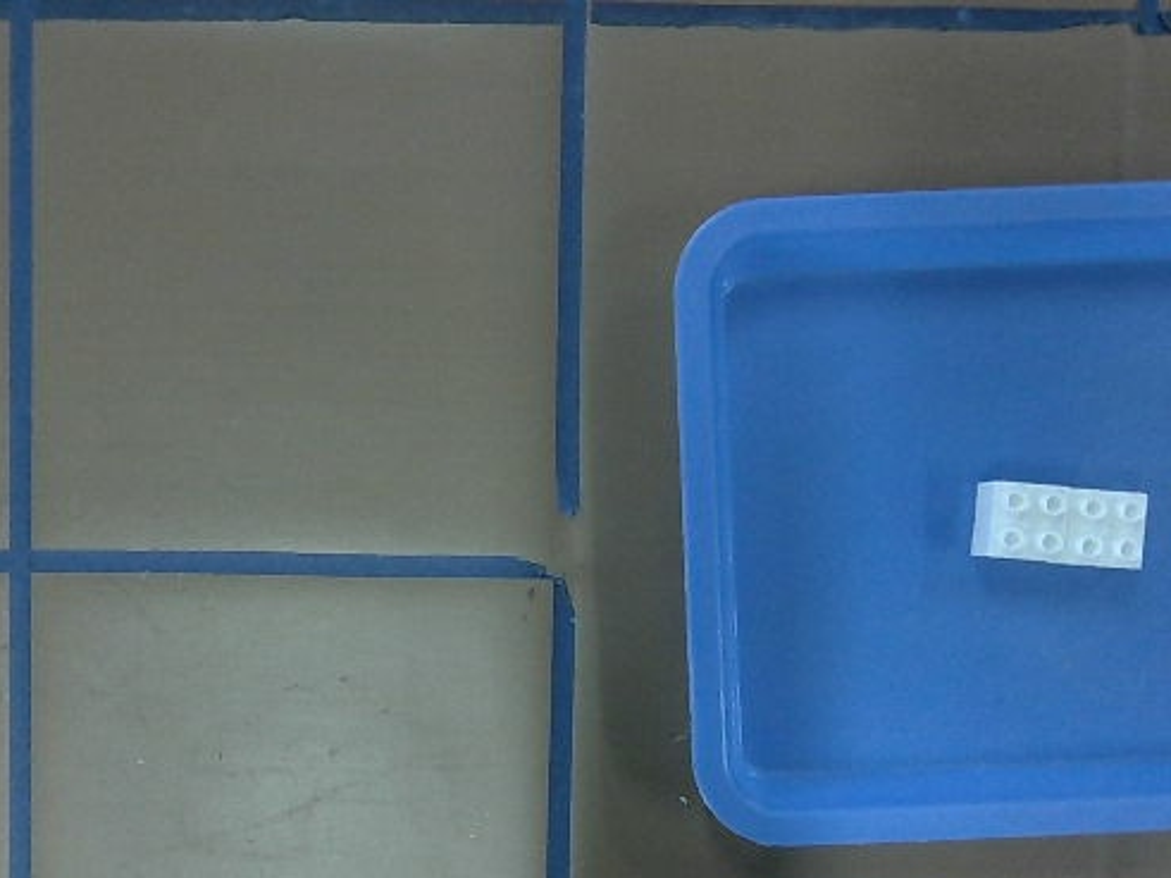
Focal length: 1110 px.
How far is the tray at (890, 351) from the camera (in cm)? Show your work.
Real size ≈ 26.2 cm
Edge pixels: (980, 192), (1003, 833)
Apparent size = √((1003 - 980)² + (833 - 192)²) = 641 px
Depth = focal length · real size / apparent size = 1110 · 26.2 / 641 = 45.4 cm
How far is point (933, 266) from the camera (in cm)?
47.5
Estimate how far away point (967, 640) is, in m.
0.484
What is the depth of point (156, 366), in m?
0.487
